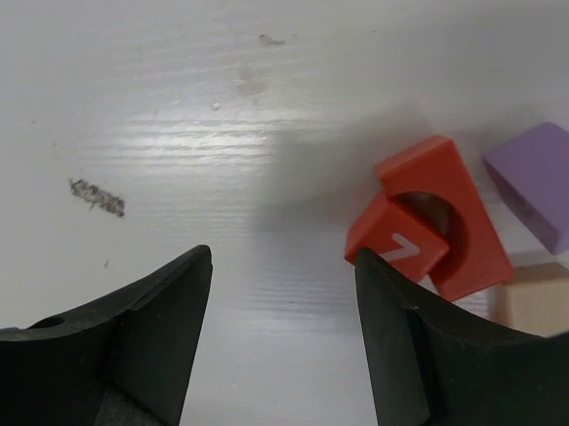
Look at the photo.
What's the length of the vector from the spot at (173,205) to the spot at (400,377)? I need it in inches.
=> 5.4
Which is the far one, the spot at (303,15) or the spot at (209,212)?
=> spot at (209,212)
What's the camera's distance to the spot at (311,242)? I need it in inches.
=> 7.2
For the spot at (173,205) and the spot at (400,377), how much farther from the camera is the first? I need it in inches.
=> 4.2
